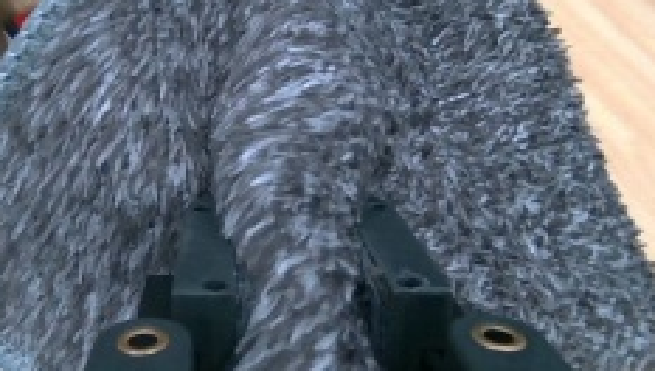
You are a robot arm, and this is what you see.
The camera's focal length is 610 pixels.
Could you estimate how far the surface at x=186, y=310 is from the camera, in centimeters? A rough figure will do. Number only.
7

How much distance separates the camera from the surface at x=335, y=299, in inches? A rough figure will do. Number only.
3

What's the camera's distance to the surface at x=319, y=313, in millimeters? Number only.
76

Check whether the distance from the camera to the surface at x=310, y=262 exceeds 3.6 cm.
Yes

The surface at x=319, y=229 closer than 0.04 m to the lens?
No

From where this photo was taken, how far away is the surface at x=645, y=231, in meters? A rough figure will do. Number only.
0.26

